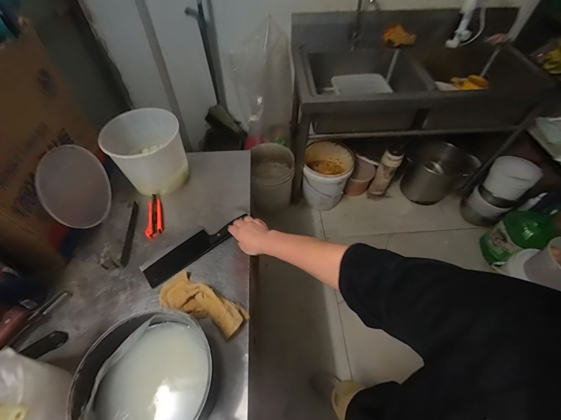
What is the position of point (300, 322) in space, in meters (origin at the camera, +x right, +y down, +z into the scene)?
(0.108, 0.598, 1.441)

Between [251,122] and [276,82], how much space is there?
0.288 m

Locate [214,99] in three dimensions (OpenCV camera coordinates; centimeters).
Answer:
(-41.2, -68.6, 168.1)

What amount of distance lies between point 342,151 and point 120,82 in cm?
130.7

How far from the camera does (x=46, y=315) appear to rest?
614 millimetres

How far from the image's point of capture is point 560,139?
1275 mm

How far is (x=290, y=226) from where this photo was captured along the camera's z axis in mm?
1803

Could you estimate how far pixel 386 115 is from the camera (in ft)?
4.394

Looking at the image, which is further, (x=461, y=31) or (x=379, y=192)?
(x=379, y=192)

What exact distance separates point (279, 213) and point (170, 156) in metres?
1.041

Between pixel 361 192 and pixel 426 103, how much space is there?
72.8 centimetres

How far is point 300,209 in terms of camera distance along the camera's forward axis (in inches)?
70.11

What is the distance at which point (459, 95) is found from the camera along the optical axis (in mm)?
1144

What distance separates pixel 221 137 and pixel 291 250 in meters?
1.600

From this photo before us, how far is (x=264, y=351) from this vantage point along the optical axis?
1191mm

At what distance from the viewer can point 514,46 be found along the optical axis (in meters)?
1.240

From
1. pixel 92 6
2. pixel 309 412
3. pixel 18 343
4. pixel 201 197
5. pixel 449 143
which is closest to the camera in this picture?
pixel 18 343

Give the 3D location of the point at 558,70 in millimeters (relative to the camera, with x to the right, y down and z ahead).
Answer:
(1315, -660, 1279)

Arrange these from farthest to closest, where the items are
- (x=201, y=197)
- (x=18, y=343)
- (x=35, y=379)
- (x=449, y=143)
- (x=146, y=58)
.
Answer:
(x=449, y=143), (x=146, y=58), (x=201, y=197), (x=18, y=343), (x=35, y=379)

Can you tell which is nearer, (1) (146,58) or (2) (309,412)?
(2) (309,412)

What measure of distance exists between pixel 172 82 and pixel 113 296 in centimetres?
141.2

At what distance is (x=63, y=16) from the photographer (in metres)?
1.161

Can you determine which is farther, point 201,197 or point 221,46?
point 221,46
